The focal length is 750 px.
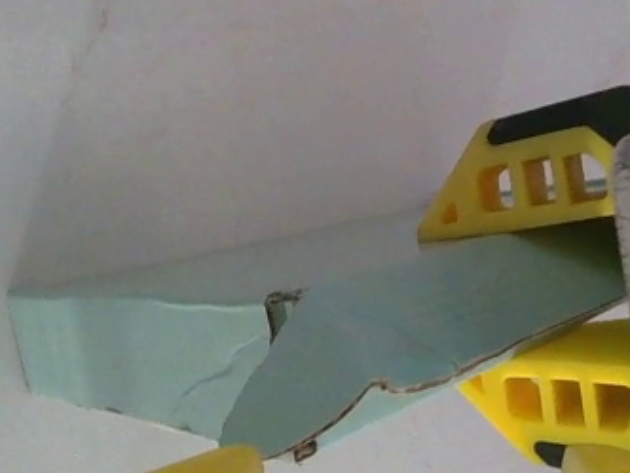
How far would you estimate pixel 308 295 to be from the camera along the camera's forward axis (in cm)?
13.4

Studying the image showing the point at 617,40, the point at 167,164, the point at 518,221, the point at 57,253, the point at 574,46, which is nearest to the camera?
the point at 518,221

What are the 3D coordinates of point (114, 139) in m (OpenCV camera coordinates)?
(-0.065, -0.032, 0.252)

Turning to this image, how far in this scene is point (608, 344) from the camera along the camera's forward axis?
0.162 m

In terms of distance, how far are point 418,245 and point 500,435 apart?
23.5cm

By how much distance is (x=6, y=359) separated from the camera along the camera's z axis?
0.231m

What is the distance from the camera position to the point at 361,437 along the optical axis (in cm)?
31.8

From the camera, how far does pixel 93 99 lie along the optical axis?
248 millimetres

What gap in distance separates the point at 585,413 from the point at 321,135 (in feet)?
0.579

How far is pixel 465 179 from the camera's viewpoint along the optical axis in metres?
0.179

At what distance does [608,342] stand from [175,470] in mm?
111

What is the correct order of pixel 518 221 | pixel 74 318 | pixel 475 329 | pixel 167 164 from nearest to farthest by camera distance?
pixel 475 329, pixel 518 221, pixel 74 318, pixel 167 164

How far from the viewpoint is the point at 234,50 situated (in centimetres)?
28.2

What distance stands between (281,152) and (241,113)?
0.023 m

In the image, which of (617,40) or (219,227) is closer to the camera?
(219,227)

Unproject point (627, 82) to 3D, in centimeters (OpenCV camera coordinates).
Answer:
(20.8, -10.2, 47.3)

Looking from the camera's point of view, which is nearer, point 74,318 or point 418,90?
point 74,318

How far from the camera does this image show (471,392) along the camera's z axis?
184 mm

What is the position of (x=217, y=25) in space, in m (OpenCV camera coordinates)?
(-0.036, -0.078, 0.277)

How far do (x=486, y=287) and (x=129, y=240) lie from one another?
0.144 meters

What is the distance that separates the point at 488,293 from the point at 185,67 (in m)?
0.163

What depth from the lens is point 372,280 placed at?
0.142 m

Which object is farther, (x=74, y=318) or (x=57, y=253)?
(x=57, y=253)
